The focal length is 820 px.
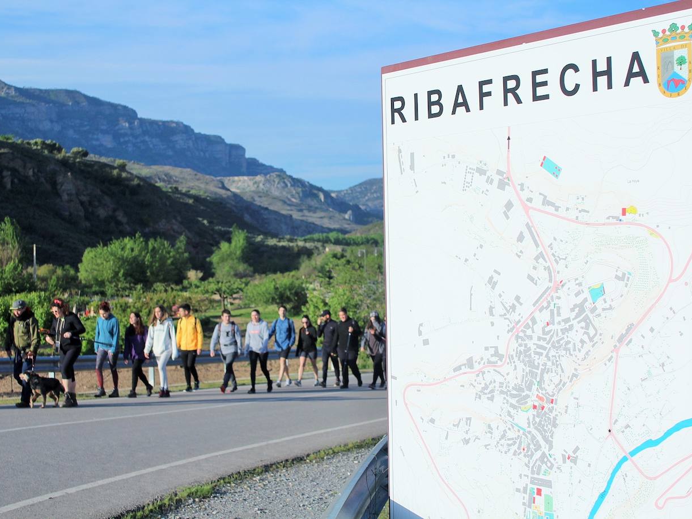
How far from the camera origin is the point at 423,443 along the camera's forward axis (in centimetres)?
336

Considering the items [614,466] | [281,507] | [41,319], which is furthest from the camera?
[41,319]

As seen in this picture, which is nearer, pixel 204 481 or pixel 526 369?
pixel 526 369

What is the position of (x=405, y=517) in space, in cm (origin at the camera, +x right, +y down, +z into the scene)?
(25, 108, 343)

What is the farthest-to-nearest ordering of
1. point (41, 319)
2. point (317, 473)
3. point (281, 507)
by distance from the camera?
point (41, 319)
point (317, 473)
point (281, 507)

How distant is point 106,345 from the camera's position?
14.1 meters

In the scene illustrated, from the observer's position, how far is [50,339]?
46.7ft

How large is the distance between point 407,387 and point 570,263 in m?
0.85

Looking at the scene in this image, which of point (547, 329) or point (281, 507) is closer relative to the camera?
point (547, 329)

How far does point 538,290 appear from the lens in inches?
123

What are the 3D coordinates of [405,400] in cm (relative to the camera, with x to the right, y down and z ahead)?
(25, 59, 341)

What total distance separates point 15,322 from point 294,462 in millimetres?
6093

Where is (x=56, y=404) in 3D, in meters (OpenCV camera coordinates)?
(-4.43, 2.21, 12.39)

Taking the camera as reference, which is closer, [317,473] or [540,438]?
[540,438]

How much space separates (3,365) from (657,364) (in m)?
14.0

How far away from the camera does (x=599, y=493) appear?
9.84ft

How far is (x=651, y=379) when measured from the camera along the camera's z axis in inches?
113

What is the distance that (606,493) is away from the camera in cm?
298

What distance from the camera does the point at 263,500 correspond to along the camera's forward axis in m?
6.72

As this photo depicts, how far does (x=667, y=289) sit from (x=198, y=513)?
4.43 m

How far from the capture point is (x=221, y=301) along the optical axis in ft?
227

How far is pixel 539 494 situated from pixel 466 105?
5.07 ft

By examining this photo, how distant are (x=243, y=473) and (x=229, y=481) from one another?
360 mm
